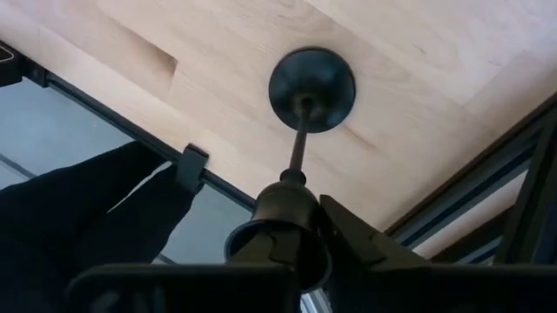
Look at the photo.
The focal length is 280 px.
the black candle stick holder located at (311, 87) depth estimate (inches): 8.4
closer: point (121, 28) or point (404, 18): point (404, 18)
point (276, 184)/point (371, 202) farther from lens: point (371, 202)
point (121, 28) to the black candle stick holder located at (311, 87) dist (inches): 7.2
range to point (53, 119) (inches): 61.6
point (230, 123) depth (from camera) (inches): 10.8
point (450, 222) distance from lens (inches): 9.7
